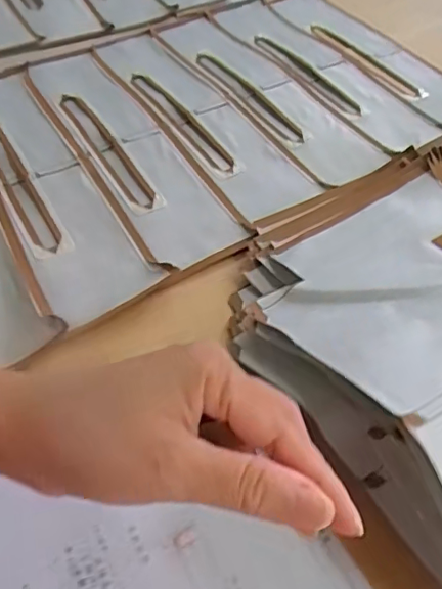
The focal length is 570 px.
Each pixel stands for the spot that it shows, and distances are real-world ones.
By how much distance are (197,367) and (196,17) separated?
1.968 ft

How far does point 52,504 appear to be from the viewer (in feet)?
1.161

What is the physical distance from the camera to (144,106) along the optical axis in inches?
22.35

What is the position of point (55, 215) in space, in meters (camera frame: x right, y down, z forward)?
(-0.140, -0.068, 0.485)

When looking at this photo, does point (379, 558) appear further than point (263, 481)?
Yes

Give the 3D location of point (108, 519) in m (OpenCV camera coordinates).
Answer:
(-0.064, 0.128, 0.347)

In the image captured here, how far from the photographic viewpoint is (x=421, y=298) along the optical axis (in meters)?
0.392

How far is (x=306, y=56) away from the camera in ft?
2.119

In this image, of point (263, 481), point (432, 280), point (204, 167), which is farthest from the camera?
point (204, 167)

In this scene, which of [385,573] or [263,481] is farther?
[385,573]

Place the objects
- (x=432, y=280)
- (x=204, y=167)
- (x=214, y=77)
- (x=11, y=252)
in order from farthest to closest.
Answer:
1. (x=214, y=77)
2. (x=204, y=167)
3. (x=11, y=252)
4. (x=432, y=280)

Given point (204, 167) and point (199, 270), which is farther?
point (204, 167)

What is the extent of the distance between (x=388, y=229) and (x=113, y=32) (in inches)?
16.87

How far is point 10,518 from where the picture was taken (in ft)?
1.138

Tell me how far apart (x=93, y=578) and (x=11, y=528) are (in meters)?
0.056

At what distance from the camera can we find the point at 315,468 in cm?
23.3

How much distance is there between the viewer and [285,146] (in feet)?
1.822

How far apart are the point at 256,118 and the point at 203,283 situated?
21.8 cm

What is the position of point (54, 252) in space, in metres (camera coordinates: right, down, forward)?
(-0.132, -0.034, 0.456)

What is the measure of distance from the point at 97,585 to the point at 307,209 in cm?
31.6

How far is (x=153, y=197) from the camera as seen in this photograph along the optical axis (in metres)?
0.501

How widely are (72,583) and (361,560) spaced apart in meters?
0.163

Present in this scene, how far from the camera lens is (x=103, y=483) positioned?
221 mm
